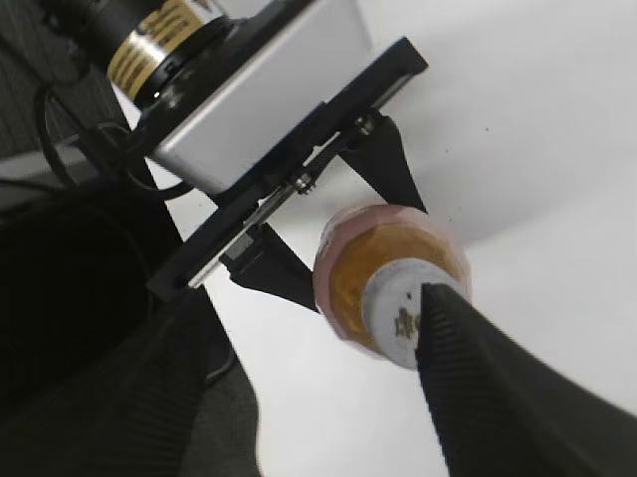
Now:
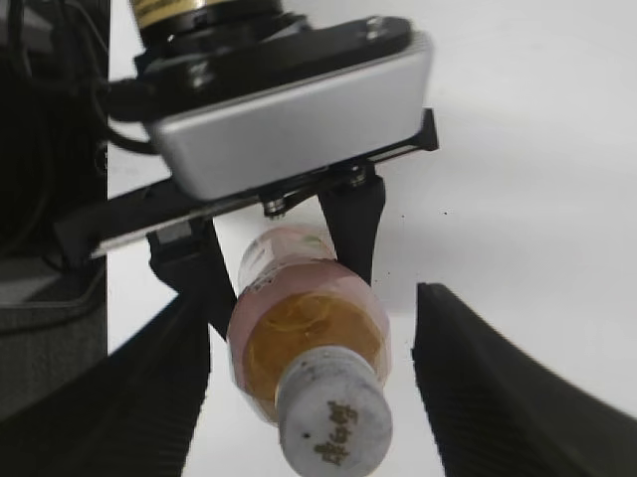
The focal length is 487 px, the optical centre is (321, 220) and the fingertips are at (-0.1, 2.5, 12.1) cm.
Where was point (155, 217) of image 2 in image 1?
[219, 239]
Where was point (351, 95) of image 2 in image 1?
[296, 49]
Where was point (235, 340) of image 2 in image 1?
[322, 303]
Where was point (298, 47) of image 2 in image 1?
[237, 38]
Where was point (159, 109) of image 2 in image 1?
[154, 139]
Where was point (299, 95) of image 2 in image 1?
[253, 71]
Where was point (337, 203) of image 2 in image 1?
[360, 155]
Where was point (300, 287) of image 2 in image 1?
[353, 234]
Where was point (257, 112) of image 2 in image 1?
[227, 101]
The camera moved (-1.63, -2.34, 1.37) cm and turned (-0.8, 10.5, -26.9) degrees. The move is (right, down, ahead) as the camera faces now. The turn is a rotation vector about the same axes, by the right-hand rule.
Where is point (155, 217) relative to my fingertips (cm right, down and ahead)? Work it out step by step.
Match in image 1: (219, 239)
Lens distortion: small
With the camera's turn undone = (219, 239) rotated by (0.8, -10.5, 26.9) degrees = (129, 161)
Parallax in y = 161 − 217 = -56 px
Pixels from centre = 161 − 220 = -59 px
Depth = (focal length × move down − pixels from centre × move ahead) ÷ parallax = (487 × (-2.34) − (-59) × 1.37) ÷ (-56) = (-1139.58 − (-80.83)) ÷ (-56) = -1058.75 ÷ (-56) = 18.9 cm
Right of the camera = (x − centre x) × depth ÷ focal length = (155 − 321) × 18.9 ÷ 487 = -6.4 cm
Down from the camera = (y − centre y) × depth ÷ focal length = (217 − 220) × 18.9 ÷ 487 = -0.1 cm
Offset = (right, down, depth) − fingertips = (-6.4, -0.1, 18.9) − (-0.1, 2.5, 12.1) = (-6.3, -2.6, 6.8) cm
Would the fingertips close on that exact spot? no
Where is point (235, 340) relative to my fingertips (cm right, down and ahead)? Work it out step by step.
Match in image 1: (322, 303)
Lens distortion: small
With the camera's turn undone = (322, 303) rotated by (0.8, -10.5, 26.9) degrees = (198, 268)
Parallax in y = 268 − 340 = -72 px
Pixels from centre = 268 − 220 = 48 px
Depth = (focal length × move down − pixels from centre × move ahead) ÷ parallax = (487 × (-2.34) − 48 × 1.37) ÷ (-72) = (-1139.58 − 65.76) ÷ (-72) = -1205.34 ÷ (-72) = 16.7 cm
Right of the camera = (x − centre x) × depth ÷ focal length = (235 − 321) × 16.7 ÷ 487 = -2.9 cm
Down from the camera = (y − centre y) × depth ÷ focal length = (340 − 220) × 16.7 ÷ 487 = 4.1 cm
Offset = (right, down, depth) − fingertips = (-2.9, 4.1, 16.7) − (-0.1, 2.5, 12.1) = (-2.8, 1.6, 4.6) cm
Would the fingertips close on that exact spot? no
